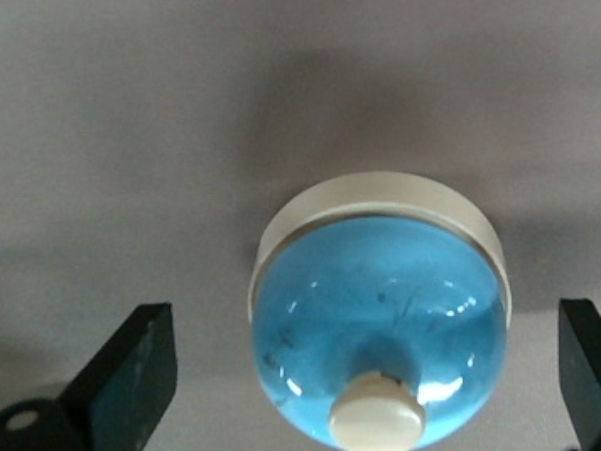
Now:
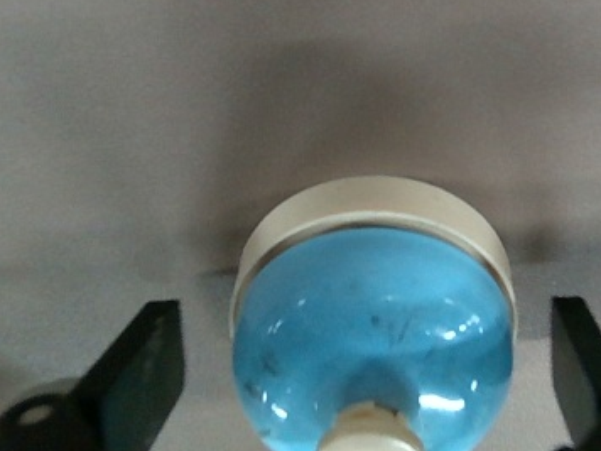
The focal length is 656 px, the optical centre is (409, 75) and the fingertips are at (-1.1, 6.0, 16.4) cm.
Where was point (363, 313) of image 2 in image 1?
[371, 292]
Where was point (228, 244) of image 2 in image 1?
[249, 232]
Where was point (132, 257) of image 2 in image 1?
[159, 245]
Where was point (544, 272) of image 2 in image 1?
[535, 259]
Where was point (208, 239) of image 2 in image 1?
[229, 228]
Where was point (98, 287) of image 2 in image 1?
[127, 274]
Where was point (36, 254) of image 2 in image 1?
[70, 242]
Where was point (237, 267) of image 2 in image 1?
[256, 253]
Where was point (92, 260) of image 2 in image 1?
[121, 249]
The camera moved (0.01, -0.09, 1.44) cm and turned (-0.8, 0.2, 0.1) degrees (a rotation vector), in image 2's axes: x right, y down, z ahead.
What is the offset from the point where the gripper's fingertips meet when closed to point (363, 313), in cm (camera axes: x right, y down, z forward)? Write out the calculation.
In image 1: (371, 292)
Lens distortion: small
Without the rotation = (371, 292) rotated by (0.8, -0.2, -0.1) degrees = (369, 282)
Disparity in y = 282 − 313 = -31 px
Pixels from centre = 282 − 75 = 207 px
Depth = (focal length × move down − pixels from centre × move ahead) / disparity = (656 × (-0.09) − 207 × 1.44) / (-31) = (-59.04 − 298.08) / (-31) = -357.12 / (-31) = 11.5 cm
Right of the camera = (x − centre x) × depth / focal length = (363 − 409) × 11.5 / 656 = -0.8 cm
Down from the camera = (y − centre y) × depth / focal length = (313 − 75) × 11.5 / 656 = 4.2 cm
From the fingertips = (right, down, depth) − fingertips = (-0.8, 4.2, 11.5) − (-1.1, 6.0, 16.4) = (0.3, -1.8, -4.9) cm
Would closing now pinch that exact spot? no
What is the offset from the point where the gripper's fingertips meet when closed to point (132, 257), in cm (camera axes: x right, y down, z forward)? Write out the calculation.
In image 1: (159, 245)
Lens distortion: small
Without the rotation = (159, 245) rotated by (0.8, -0.2, -0.1) degrees = (158, 236)
Disparity in x = 158 − 132 = 26 px
Pixels from centre = 158 − 409 = -251 px
Depth = (focal length × move right − pixels from centre × move ahead) / disparity = (656 × 0.01 − (-251) × 1.44) / 26 = (6.56 − (-361.44)) / 26 = 368 / 26 = 14.2 cm
Right of the camera = (x − centre x) × depth / focal length = (132 − 409) × 14.2 / 656 = -6.0 cm
Down from the camera = (y − centre y) × depth / focal length = (257 − 75) × 14.2 / 656 = 3.9 cm
From the fingertips = (right, down, depth) − fingertips = (-6.0, 3.9, 14.2) − (-1.1, 6.0, 16.4) = (-4.9, -2.1, -2.2) cm
Would closing now pinch that exact spot? no
